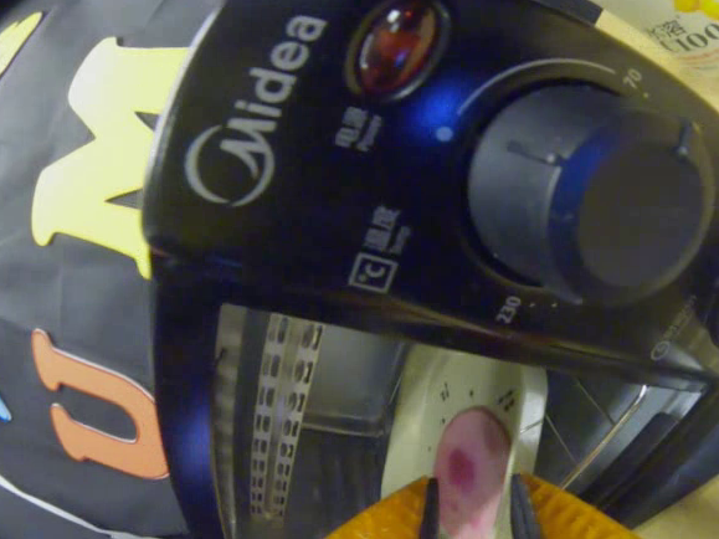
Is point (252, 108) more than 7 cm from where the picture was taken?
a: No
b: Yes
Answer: a: No
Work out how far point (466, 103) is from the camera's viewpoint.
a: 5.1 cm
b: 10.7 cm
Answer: a: 5.1 cm
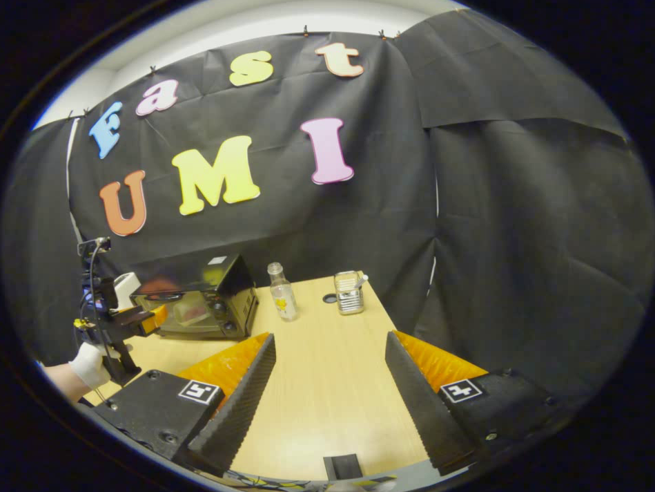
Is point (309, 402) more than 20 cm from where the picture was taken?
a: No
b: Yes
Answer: b: Yes
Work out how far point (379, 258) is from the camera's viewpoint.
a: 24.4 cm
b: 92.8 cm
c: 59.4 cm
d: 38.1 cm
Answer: b: 92.8 cm
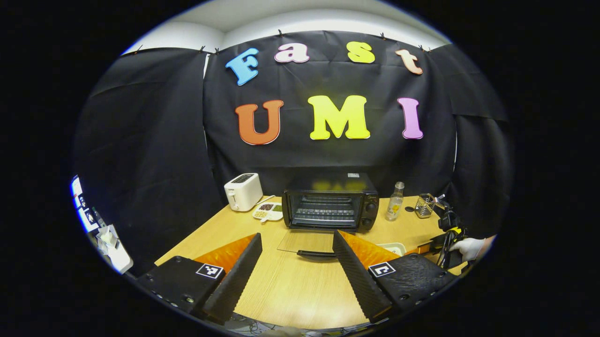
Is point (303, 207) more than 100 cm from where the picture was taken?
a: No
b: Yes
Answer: a: No
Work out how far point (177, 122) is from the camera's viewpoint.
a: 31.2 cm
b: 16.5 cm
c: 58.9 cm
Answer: c: 58.9 cm
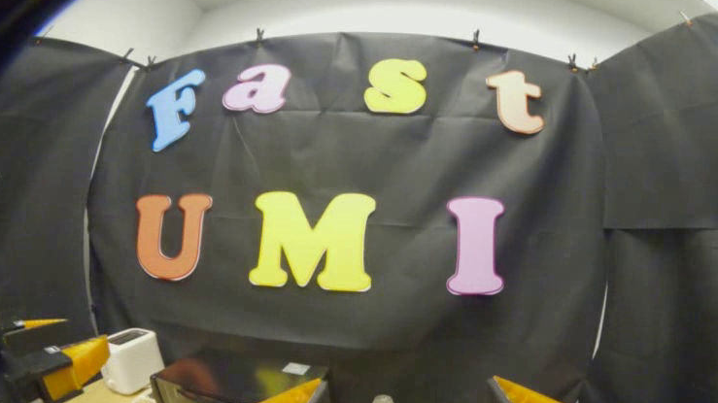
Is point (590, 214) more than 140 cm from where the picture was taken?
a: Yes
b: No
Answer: b: No
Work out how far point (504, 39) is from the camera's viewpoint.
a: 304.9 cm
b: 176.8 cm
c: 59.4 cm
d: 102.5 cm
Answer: d: 102.5 cm
